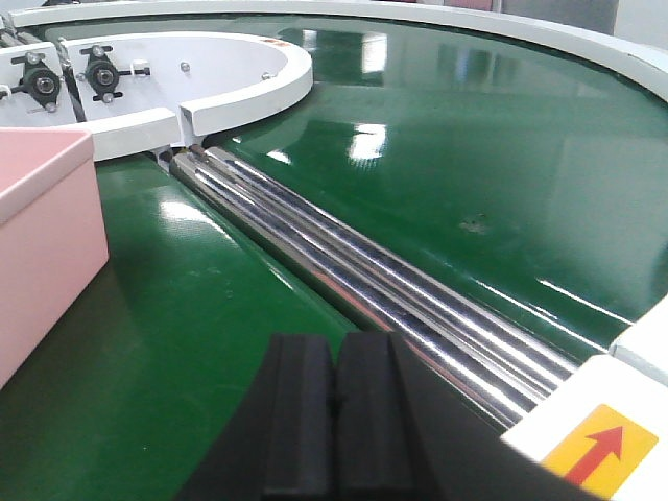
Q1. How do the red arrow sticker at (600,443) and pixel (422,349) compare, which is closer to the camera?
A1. The red arrow sticker at (600,443)

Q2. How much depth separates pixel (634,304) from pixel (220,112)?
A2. 276 millimetres

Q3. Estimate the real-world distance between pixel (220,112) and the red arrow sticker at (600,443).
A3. 527 millimetres

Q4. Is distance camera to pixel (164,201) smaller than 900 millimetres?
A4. Yes

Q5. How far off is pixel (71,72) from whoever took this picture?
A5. 996 millimetres

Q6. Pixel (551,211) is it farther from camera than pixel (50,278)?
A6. Yes

